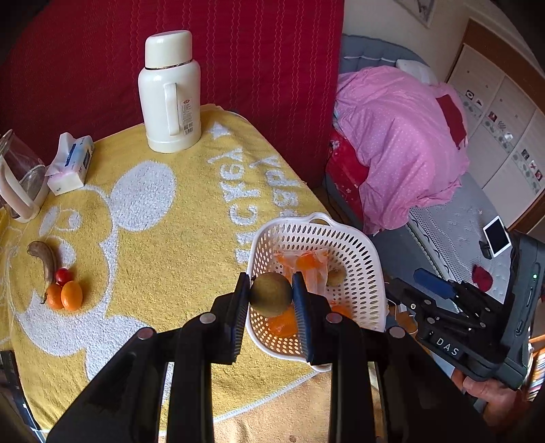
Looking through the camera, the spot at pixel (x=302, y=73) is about 32.2 in away.
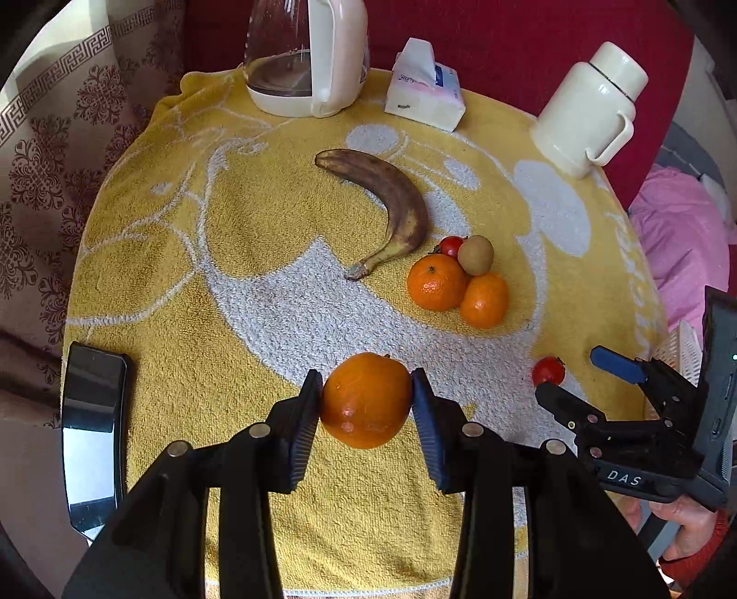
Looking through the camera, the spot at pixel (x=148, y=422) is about 5.4 in away.
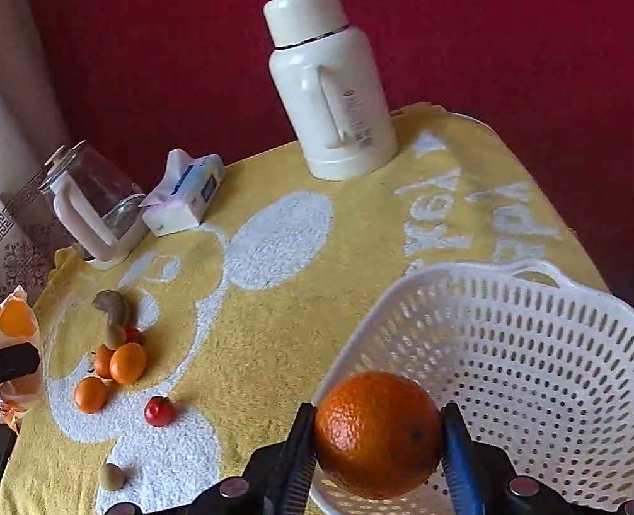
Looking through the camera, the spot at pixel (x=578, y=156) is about 31.7 in away.
